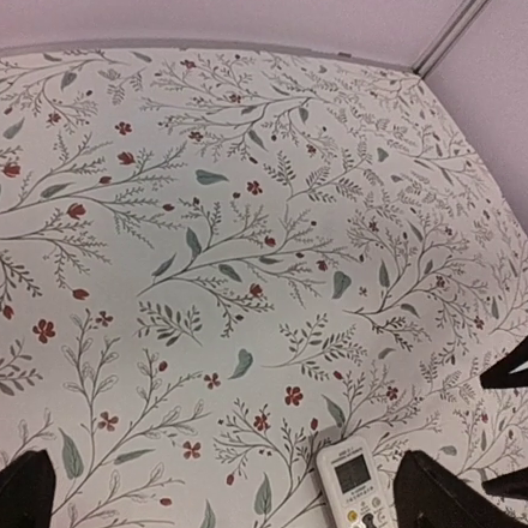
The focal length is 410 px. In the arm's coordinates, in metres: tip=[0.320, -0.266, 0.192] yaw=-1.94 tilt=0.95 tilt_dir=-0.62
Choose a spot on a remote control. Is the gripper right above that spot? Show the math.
Remote control: at (359, 505)
Where the gripper would land: (133, 470)
Error right in the image ≈ 0.165 m
Error up in the image ≈ -0.031 m
Image right, in the arm's axes = (cos(yaw), sin(yaw)) = (cos(-1.94), sin(-1.94)) = (-0.361, -0.933)
Image up, in the arm's axes = (-sin(yaw), cos(yaw)) = (0.933, -0.361)
Move = error right × image right + error up × image up = 0.165 × (-0.361, -0.933) + (-0.031) × (0.933, -0.361) = (-0.088, -0.143) m
Goal = tip + move = (0.320, -0.266) + (-0.088, -0.143) = (0.232, -0.409) m
Distance to move = √((-0.088)² + (-0.143)²) = 0.168 m
Lined up (within 0.02 m)? 0.168 ≥ 0.02, so no
